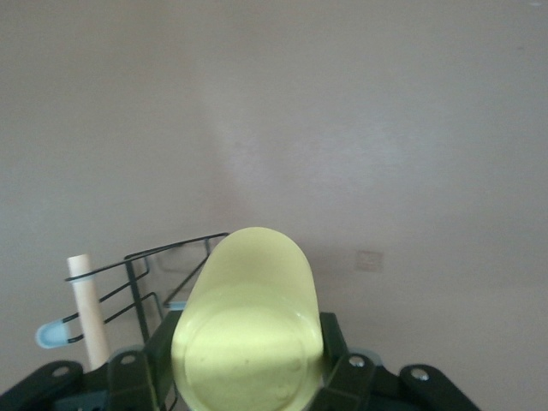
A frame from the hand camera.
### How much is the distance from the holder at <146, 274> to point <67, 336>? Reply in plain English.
~15.3 cm

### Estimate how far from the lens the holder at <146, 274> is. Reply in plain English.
It's 40.3 cm away.

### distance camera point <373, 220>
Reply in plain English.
37.3 cm from the camera.

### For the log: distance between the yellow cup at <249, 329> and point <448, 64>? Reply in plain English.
That's roughly 37.2 cm.

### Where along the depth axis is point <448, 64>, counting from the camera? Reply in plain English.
I'd estimate 36.2 cm.

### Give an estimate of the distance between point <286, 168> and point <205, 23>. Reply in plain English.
Just about 20.0 cm.

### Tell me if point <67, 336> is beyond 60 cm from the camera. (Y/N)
N

